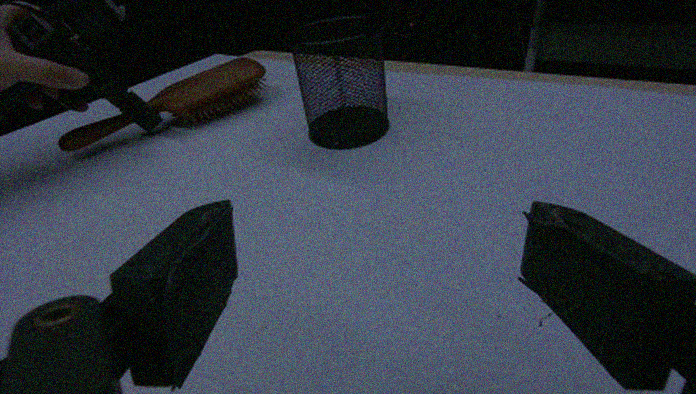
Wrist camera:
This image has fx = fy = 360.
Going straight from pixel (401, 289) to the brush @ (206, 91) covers 335 mm.
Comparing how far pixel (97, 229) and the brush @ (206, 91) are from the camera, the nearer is pixel (97, 229).
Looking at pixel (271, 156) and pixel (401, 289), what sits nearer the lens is pixel (401, 289).
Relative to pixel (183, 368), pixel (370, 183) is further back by 221 mm.
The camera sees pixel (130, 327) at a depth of 62 mm.
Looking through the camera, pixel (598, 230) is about 75 mm away.
